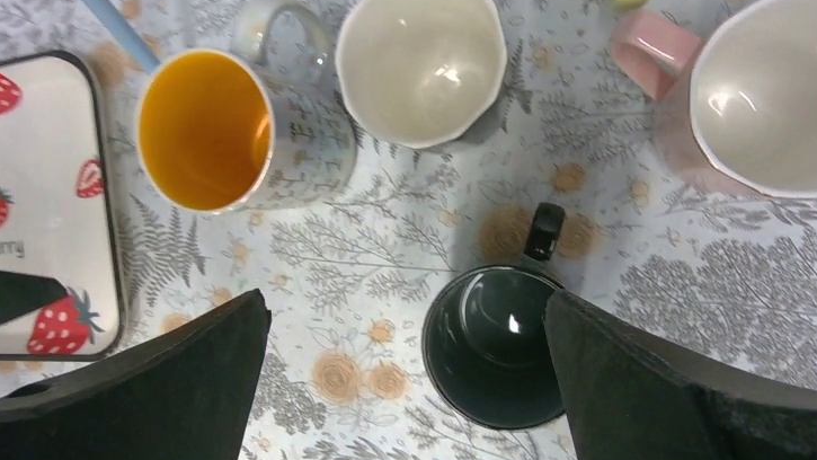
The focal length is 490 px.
The vertical direction in the picture that takes the black mug at 488,360 to the handle at 650,44 is up.
Left/right direction to push the black mug at 488,360 to the handle at 650,44: right.
Pushing the handle at 650,44 to the black mug at 488,360 moves it, in depth from the camera, farther
